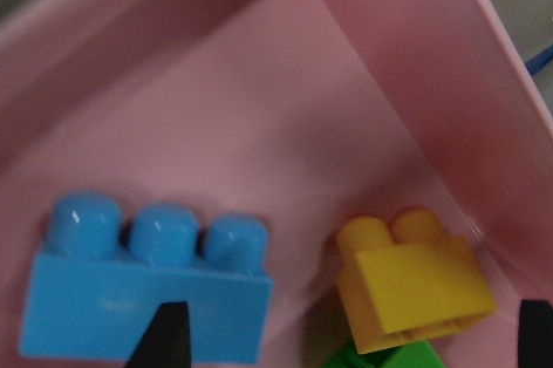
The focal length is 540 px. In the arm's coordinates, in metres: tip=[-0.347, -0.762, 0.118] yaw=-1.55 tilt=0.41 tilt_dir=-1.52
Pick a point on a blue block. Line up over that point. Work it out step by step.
Blue block: at (96, 292)
Where the gripper would land: (256, 217)
Gap right in the picture ≈ -0.070 m
Gap up in the picture ≈ -0.017 m
Picture right, in the arm's axes = (cos(yaw), sin(yaw)) = (cos(-1.55), sin(-1.55)) = (0.021, -1.000)
Picture up, in the arm's axes = (-sin(yaw), cos(yaw)) = (1.000, 0.021)
Move = gap right × picture right + gap up × picture up = -0.070 × (0.021, -1.000) + (-0.017) × (1.000, 0.021) = (-0.018, 0.070) m
Goal = tip + move = (-0.347, -0.762) + (-0.018, 0.070) = (-0.365, -0.692) m
Distance to move = √((-0.018)² + 0.070²) = 0.072 m
Lined up before the move (within 0.02 m)? 0.072 ≥ 0.02, so no
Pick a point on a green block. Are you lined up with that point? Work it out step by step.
Green block: at (411, 367)
Where the gripper would land: (256, 217)
Gap right in the picture ≈ 0.073 m
Gap up in the picture ≈ -0.084 m
Picture right, in the arm's axes = (cos(yaw), sin(yaw)) = (cos(-1.55), sin(-1.55)) = (0.021, -1.000)
Picture up, in the arm's axes = (-sin(yaw), cos(yaw)) = (1.000, 0.021)
Move = gap right × picture right + gap up × picture up = 0.073 × (0.021, -1.000) + (-0.084) × (1.000, 0.021) = (-0.082, -0.075) m
Goal = tip + move = (-0.347, -0.762) + (-0.082, -0.075) = (-0.429, -0.837) m
Distance to move = √((-0.082)² + (-0.075)²) = 0.111 m
Lined up (within 0.02 m)? 0.111 ≥ 0.02, so no
